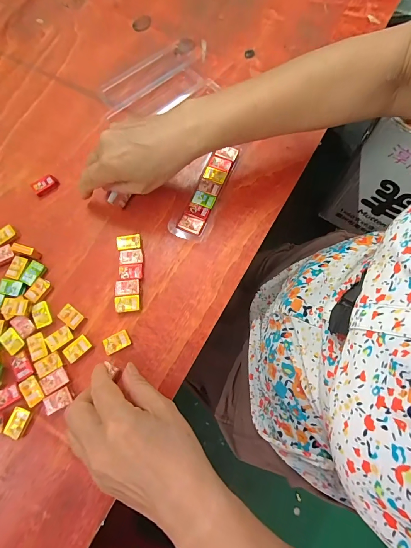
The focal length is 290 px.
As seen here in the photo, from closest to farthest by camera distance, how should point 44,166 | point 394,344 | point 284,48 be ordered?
point 394,344 → point 44,166 → point 284,48

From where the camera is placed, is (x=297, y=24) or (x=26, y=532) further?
(x=297, y=24)

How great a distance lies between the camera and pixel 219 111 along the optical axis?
0.862 ft

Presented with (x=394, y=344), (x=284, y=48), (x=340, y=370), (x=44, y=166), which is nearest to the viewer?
(x=394, y=344)

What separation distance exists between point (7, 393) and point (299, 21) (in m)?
0.586

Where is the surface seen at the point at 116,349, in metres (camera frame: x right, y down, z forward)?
(-0.088, 0.075, 0.291)

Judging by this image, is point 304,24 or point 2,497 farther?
point 304,24

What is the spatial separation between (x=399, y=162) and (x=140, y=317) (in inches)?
18.24

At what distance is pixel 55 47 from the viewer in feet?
1.364

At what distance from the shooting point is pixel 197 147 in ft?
0.905

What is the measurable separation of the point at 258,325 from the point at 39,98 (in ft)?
1.363

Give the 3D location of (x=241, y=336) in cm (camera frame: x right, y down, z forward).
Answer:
(4.6, 8.0, 37.8)

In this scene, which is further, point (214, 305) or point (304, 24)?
point (304, 24)

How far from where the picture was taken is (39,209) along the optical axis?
1.129 feet

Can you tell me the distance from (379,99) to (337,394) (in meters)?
0.266

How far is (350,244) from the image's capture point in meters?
0.359

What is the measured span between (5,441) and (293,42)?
0.584m

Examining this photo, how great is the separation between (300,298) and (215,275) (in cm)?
9.6

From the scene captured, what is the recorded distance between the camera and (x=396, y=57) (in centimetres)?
24.5

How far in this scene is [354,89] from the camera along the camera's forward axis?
0.261 m

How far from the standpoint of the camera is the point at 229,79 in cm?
39.2

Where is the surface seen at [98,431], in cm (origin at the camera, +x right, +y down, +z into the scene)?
(-7.6, 11.3, 21.0)

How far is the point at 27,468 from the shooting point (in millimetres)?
271
